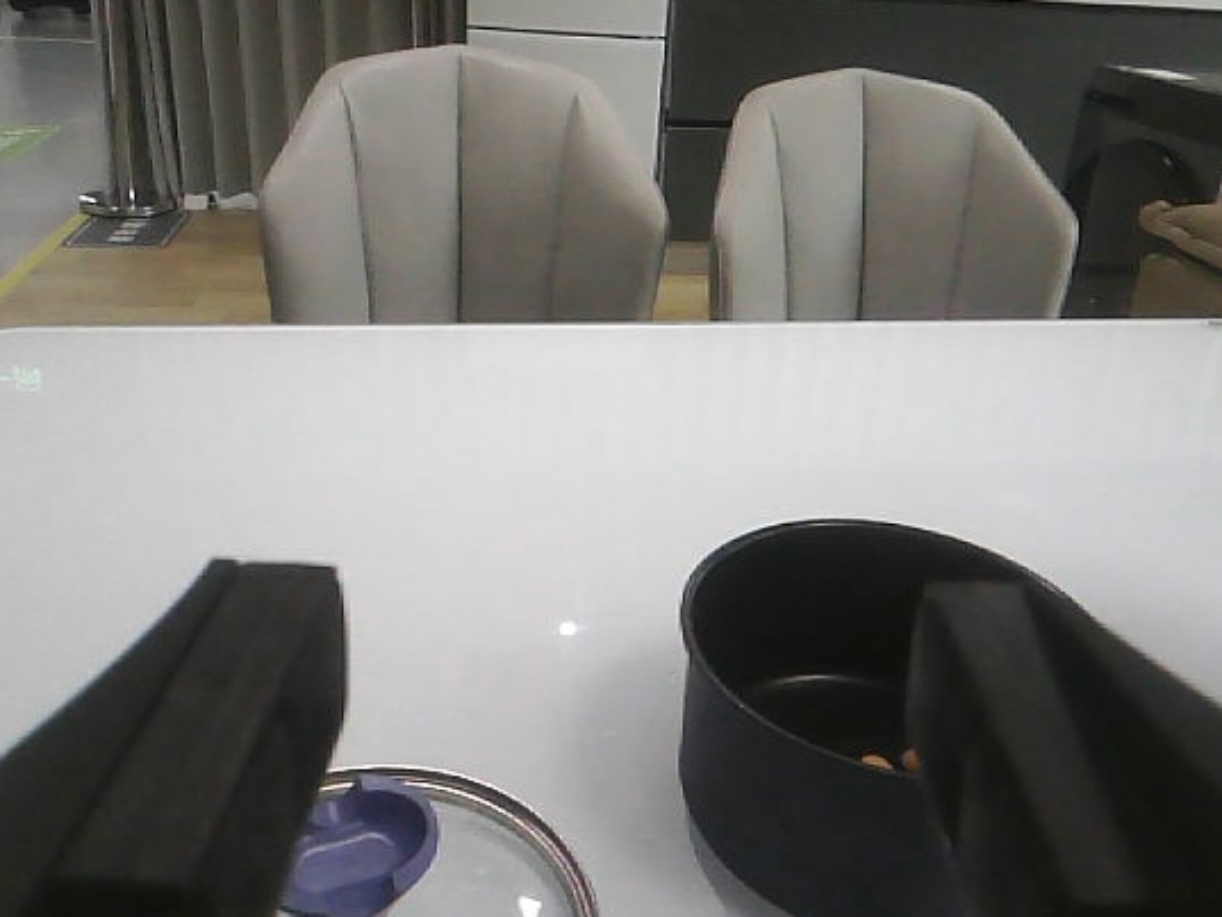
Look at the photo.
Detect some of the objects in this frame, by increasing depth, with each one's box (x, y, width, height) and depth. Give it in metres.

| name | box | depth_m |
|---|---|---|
| beige chair | [262, 46, 405, 277] | 1.424 |
| beige chair | [712, 68, 364, 253] | 1.480 |

